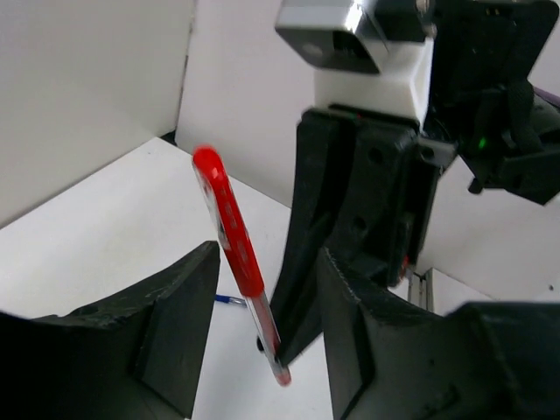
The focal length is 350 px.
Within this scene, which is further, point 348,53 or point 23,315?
point 23,315

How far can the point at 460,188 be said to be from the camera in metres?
0.709

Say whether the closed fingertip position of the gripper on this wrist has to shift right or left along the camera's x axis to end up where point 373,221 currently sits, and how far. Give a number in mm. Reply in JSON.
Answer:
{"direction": "right", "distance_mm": 50}

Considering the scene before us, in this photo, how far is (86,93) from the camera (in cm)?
56.0

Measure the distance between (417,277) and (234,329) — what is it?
49.6cm

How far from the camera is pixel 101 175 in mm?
693

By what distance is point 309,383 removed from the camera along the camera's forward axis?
535 millimetres

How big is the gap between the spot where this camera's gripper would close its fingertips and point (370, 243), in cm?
6.7

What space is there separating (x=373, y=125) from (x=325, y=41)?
4.2 cm

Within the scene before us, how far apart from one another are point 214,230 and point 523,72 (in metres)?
0.575

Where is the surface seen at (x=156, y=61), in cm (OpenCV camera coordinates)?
(-24.7, -30.2, 68.0)

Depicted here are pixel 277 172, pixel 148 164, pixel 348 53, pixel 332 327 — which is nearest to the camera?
pixel 332 327

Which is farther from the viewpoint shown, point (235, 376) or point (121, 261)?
point (121, 261)

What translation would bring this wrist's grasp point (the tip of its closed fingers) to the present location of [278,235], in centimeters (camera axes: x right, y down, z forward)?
(0.3, 3.3, 59.9)

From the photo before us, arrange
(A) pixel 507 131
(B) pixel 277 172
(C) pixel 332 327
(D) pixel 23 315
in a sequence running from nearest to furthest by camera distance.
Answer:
(C) pixel 332 327 → (A) pixel 507 131 → (D) pixel 23 315 → (B) pixel 277 172

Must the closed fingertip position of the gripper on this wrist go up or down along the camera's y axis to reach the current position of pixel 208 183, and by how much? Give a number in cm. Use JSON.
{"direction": "up", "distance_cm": 2.6}

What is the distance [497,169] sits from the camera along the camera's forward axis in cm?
22.5

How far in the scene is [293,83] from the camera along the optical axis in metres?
0.712

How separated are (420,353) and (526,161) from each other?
22.2cm

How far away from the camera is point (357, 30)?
0.429 ft

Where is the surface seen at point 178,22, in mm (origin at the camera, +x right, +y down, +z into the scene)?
(-202, -379, 676)

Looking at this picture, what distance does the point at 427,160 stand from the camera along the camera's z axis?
15.9cm

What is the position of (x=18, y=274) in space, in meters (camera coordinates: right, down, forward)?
(-0.383, 0.090, 0.498)

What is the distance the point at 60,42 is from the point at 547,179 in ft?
1.892

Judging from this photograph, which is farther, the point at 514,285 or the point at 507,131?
the point at 514,285

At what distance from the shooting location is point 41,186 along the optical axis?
57.9cm

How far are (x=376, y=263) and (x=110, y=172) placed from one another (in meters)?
0.665
